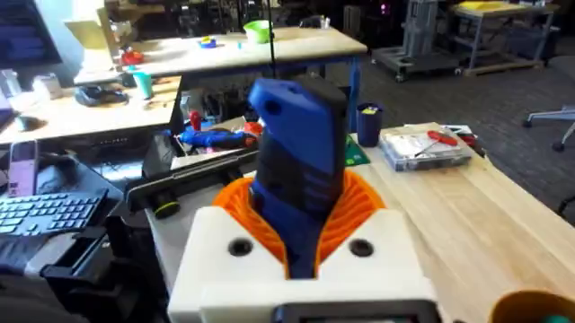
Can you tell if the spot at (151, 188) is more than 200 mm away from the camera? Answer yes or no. yes
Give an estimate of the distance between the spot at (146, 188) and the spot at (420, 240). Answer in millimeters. ~467 mm
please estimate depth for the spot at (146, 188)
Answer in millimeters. ~295 mm
